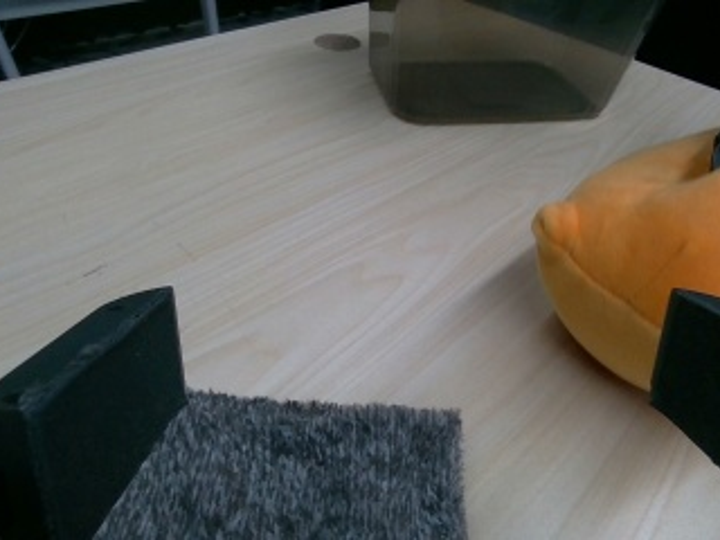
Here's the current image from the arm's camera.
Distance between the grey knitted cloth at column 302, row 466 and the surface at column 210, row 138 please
about 26.6 centimetres
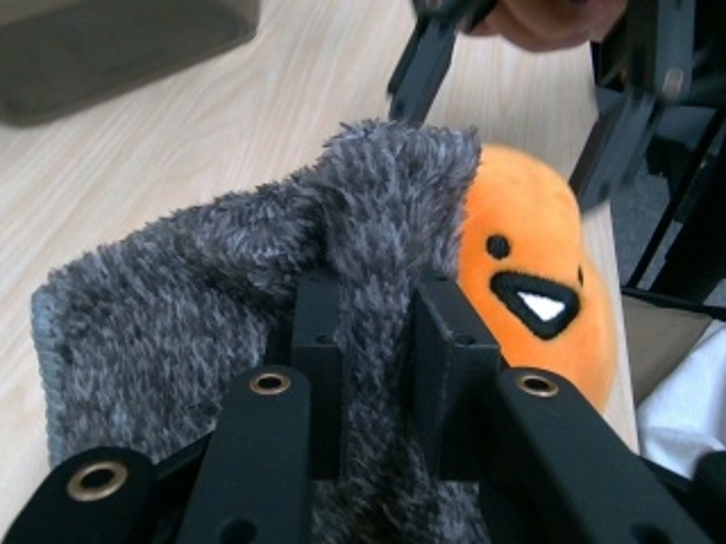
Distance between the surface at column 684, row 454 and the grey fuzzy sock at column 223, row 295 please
about 29.3 centimetres
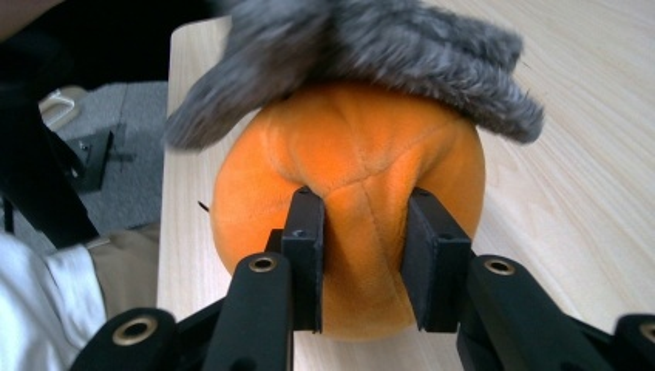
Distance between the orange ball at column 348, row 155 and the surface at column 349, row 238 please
about 2.2 centimetres
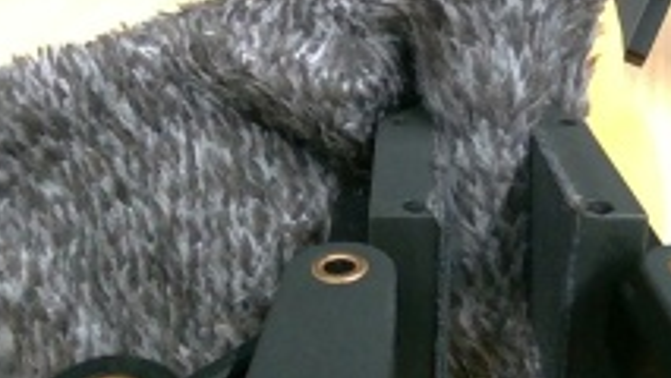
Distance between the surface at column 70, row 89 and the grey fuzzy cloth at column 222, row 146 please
about 2.3 centimetres
